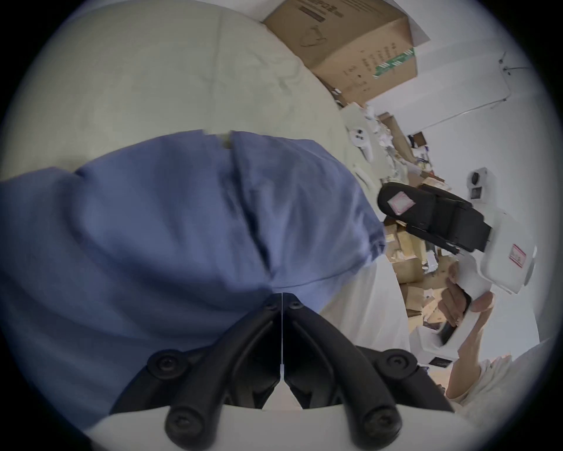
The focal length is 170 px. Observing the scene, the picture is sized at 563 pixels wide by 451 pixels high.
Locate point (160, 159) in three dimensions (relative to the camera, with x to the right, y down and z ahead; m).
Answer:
(-0.084, -0.046, 0.089)

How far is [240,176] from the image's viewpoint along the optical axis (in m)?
0.12

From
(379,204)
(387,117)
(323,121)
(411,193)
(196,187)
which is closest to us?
(196,187)

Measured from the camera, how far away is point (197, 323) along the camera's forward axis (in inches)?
3.40

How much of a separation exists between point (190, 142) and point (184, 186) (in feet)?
0.13

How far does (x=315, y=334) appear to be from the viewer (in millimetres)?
63

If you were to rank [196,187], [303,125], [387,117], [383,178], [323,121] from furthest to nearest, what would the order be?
[387,117], [383,178], [323,121], [303,125], [196,187]

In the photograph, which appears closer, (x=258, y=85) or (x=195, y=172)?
(x=195, y=172)

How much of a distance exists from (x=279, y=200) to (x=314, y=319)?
0.09 meters

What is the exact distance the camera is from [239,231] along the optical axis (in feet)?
0.37

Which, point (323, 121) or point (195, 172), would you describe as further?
point (323, 121)

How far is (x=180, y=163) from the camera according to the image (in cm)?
9.6

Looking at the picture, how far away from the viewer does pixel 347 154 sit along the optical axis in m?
0.34

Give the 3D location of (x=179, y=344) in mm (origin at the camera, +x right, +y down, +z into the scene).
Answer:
(-66, 76, 77)

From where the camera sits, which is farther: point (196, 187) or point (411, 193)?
point (411, 193)

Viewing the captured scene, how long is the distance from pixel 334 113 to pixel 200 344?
1.835 ft

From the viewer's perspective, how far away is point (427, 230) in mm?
117

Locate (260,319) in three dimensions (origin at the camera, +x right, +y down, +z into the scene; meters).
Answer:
(-0.011, 0.048, 0.077)

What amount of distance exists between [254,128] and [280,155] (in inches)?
1.97

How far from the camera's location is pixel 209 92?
0.427ft

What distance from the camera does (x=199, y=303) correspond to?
92mm

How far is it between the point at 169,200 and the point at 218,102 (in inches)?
4.78

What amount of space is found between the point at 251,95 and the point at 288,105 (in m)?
0.08
